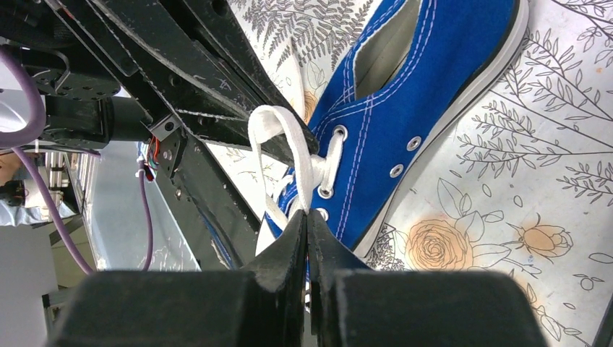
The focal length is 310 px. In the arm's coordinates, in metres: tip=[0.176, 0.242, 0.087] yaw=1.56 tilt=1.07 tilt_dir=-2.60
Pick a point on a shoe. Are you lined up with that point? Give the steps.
Shoe: pixel (433, 50)
Going straight down, the gripper lands at: (352, 208)
Error right in the picture ≈ 0.051 m
Error up in the picture ≈ 0.070 m
Picture right, in the arm's axes = (cos(yaw), sin(yaw)) = (cos(1.56), sin(1.56)) = (0.011, 1.000)
Picture up, in the arm's axes = (-sin(yaw), cos(yaw)) = (-1.000, 0.011)
Move = error right × picture right + error up × picture up = 0.051 × (0.011, 1.000) + 0.070 × (-1.000, 0.011) = (-0.069, 0.052) m
Target = tip + move = (0.176, 0.242) + (-0.069, 0.052) = (0.107, 0.294) m
Length of the move = √((-0.069)² + 0.052²) = 0.086 m
Lined up (within 0.02 m)? 0.086 ≥ 0.02, so no
